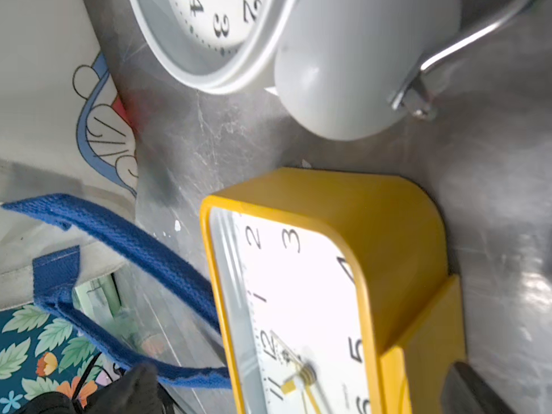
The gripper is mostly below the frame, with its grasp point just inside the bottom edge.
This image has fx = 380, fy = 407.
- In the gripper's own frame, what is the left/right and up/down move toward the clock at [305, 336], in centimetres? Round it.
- It's 1 cm right and 3 cm down in the gripper's frame.
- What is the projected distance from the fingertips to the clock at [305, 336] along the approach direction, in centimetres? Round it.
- It's 4 cm.
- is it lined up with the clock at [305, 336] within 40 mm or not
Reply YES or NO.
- YES.
